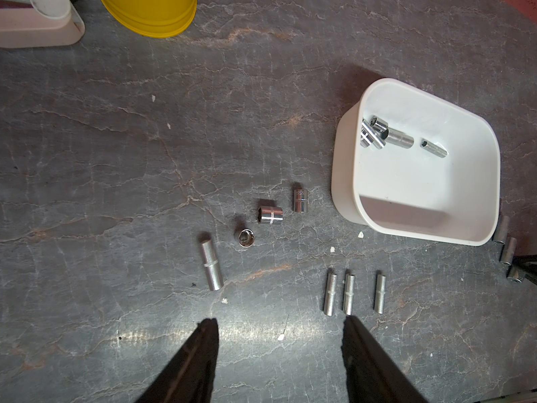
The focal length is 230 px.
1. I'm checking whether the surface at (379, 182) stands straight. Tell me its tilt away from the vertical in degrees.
90
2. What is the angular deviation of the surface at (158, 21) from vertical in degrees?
0
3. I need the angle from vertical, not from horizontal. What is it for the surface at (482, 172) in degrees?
1
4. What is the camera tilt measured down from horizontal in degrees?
72
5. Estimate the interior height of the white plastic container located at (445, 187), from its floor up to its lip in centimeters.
6
